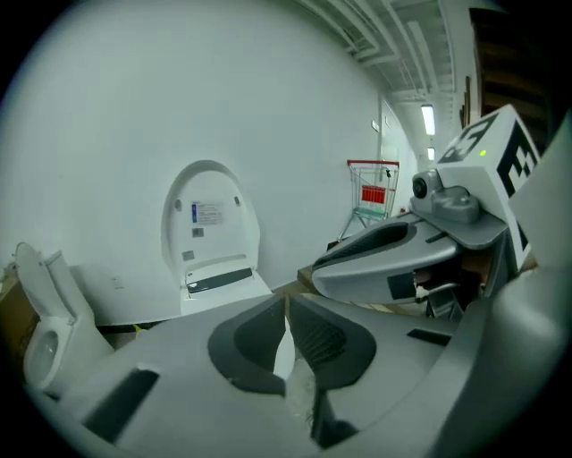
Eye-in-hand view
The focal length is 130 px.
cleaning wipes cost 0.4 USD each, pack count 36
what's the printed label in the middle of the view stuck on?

the raised toilet lid

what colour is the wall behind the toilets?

white

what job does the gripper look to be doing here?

probably handling a toilet lid or seat

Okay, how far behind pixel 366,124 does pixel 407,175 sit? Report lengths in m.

1.38

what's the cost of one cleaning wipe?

Each cleaning wipe costs 0.4 USD.

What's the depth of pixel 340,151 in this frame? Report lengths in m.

1.08

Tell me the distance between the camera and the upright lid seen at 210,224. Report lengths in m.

0.59

